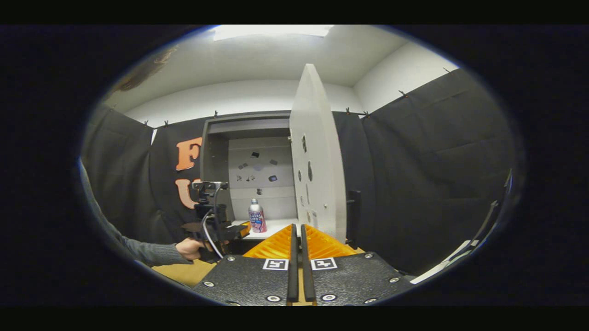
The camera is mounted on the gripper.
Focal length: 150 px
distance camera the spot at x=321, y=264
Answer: Estimated at 3 in.
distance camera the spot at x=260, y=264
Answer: Estimated at 3 in.
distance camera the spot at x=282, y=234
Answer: Estimated at 5 in.
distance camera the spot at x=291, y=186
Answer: Estimated at 37 in.
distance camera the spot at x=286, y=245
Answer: Estimated at 4 in.
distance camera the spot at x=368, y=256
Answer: Estimated at 3 in.
